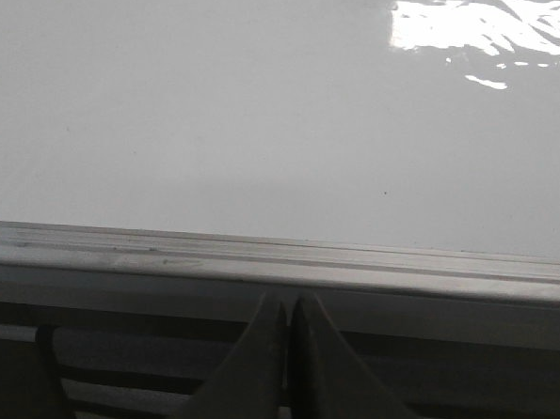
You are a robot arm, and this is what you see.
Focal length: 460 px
Prompt: Tell me the distance from the camera to the spot at pixel (189, 75). In m, please.
Response: 0.216 m

Prompt: Of the spot at pixel (383, 178) and the spot at pixel (312, 352), which is a longer way from the camera?
Response: The spot at pixel (383, 178)

Prompt: Give the 3D distance separating the spot at pixel (458, 52) and the spot at pixel (13, 107). In m, please.
Response: 0.207 m

